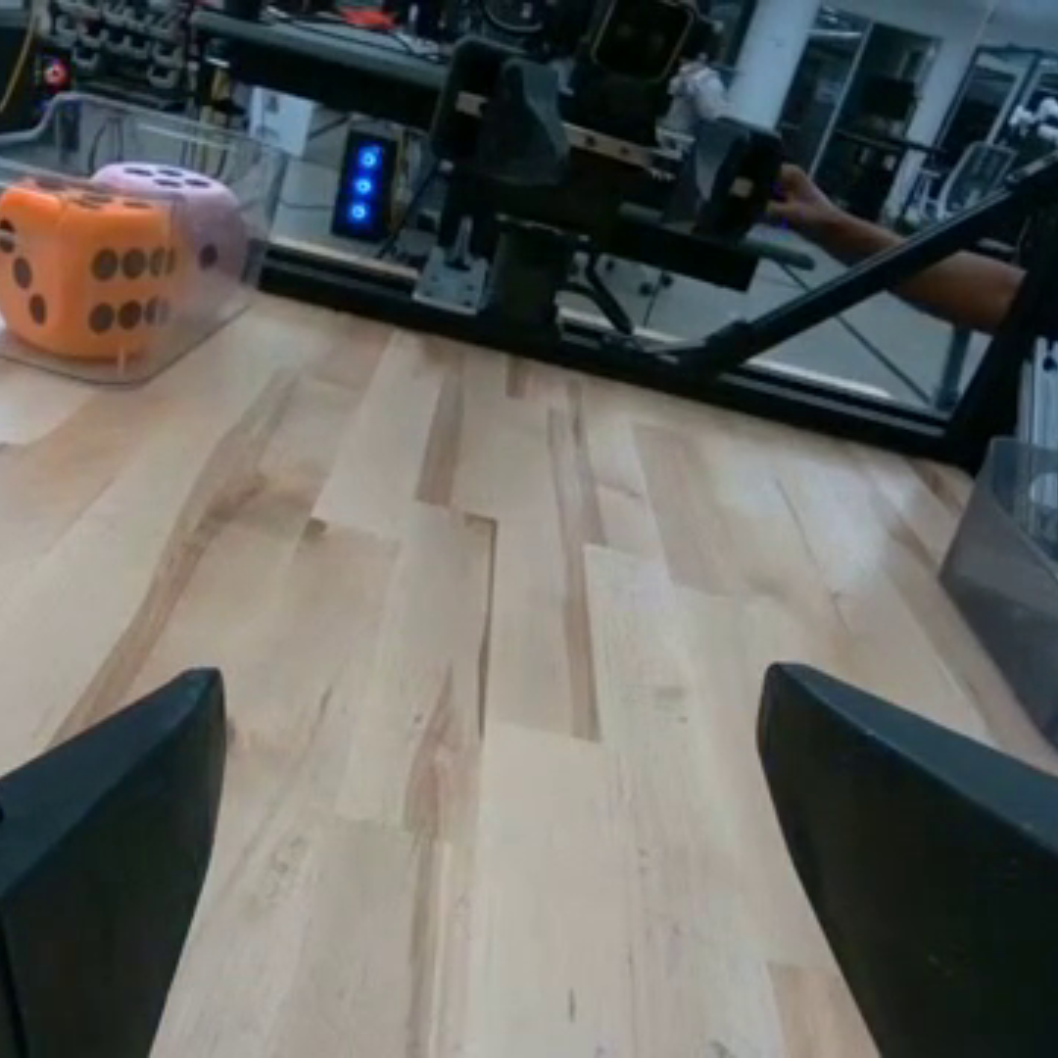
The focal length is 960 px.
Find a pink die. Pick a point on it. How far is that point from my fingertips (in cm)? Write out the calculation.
Where the fingertips would meet: at (502, 704), depth ≈ 11.0 cm
Pink die: at (213, 224), depth ≈ 58.7 cm
Ahead = object depth - fingertip depth = 58.7 - 11.0 = 47.7 cm
Right of the fingertips ≈ -13.4 cm
Down from the fingertips ≈ -21.2 cm
Total distance = √(ahead² + right² + down²) = √(47.7² + (-13.4)² + (-21.2)²) = 53.9 cm
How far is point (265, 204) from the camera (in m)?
0.664
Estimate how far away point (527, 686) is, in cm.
36.3
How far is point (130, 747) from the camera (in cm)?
8.3
